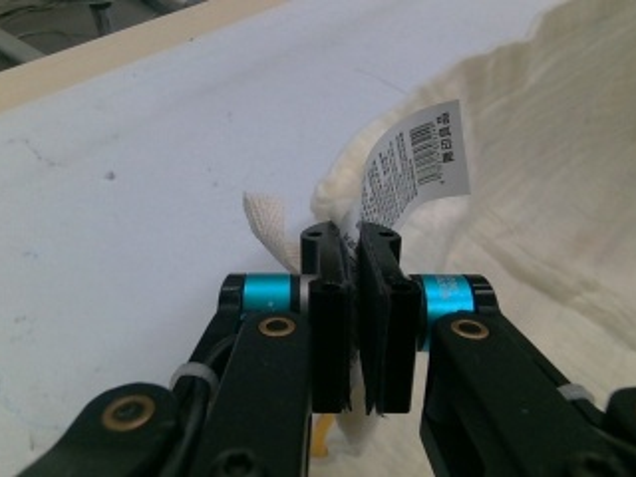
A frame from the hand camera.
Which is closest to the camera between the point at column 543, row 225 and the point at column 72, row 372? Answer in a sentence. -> It's the point at column 72, row 372.
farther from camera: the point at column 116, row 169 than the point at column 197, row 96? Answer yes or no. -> No.
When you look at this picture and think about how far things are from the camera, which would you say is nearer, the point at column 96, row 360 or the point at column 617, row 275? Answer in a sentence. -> I'd say the point at column 96, row 360.
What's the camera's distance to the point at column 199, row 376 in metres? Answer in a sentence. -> The camera is 0.069 meters from the point at column 199, row 376.
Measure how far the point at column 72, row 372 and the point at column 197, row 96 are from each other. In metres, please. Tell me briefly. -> About 0.191 meters apart.
